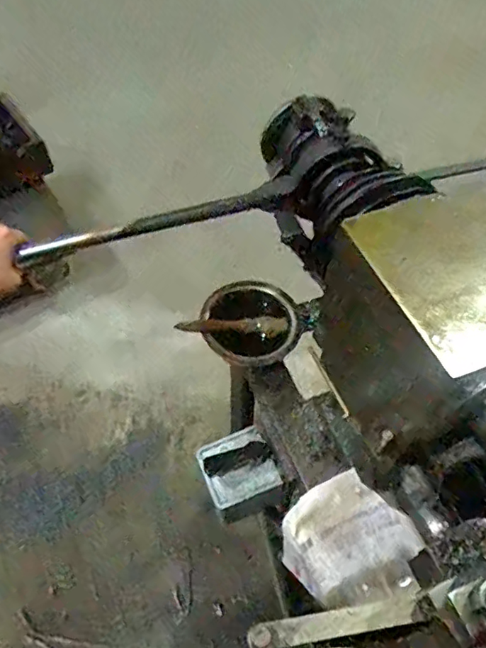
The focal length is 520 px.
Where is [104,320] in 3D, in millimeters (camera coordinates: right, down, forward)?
(-420, -12, 1571)

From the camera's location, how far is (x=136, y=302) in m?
1.591

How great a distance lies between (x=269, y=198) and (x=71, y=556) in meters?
1.042

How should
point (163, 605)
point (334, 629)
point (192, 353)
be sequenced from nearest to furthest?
1. point (334, 629)
2. point (163, 605)
3. point (192, 353)

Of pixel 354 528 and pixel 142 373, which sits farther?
pixel 142 373

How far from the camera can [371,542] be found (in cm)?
56.8

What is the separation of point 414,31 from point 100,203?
65.1 centimetres

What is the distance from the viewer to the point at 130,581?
121.6 cm

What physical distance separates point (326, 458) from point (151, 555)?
77.8 cm

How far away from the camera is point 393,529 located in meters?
0.559

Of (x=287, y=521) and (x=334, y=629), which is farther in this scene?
(x=287, y=521)

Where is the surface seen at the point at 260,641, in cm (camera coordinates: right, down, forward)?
(1.3, 23.0, 37.5)

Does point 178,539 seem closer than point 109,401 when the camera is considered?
Yes

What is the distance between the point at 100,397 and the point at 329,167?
3.779 feet

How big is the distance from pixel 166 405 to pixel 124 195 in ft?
2.850

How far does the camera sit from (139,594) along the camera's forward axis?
1.204 m

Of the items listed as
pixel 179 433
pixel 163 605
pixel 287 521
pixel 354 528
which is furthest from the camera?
pixel 179 433

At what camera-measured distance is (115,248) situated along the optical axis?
1.477 metres

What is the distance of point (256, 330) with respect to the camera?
71.5 centimetres

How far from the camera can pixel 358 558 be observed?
0.568 meters

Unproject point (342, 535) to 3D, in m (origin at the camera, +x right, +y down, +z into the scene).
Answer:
(0.114, 0.241, 0.591)

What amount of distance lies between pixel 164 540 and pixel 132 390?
46.2cm

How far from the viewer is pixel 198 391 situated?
1511 mm
